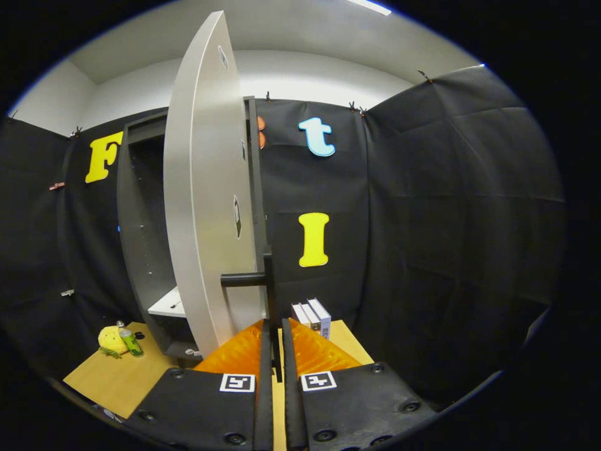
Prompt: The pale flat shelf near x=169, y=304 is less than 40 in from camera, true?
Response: Yes

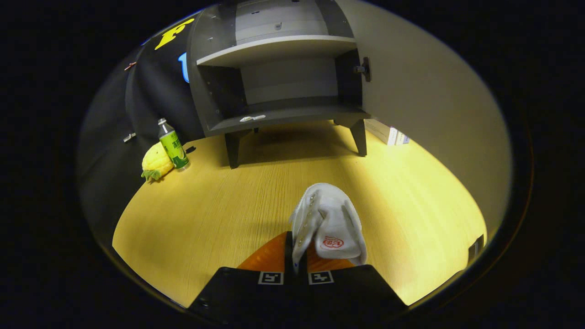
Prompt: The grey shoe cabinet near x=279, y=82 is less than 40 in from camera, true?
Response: Yes

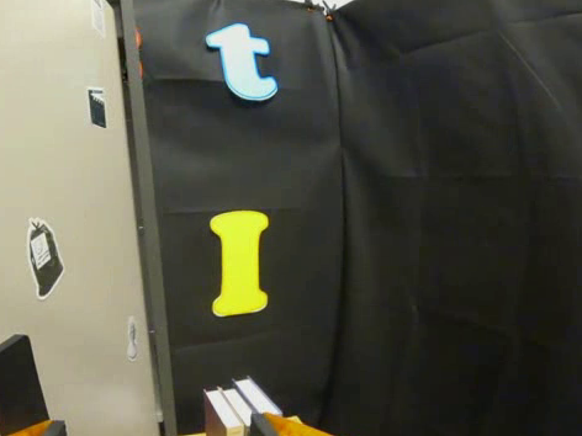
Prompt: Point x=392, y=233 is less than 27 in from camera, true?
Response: No

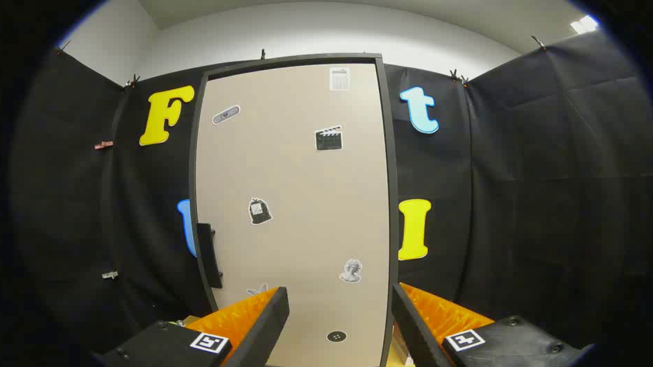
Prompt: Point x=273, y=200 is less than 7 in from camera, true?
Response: No

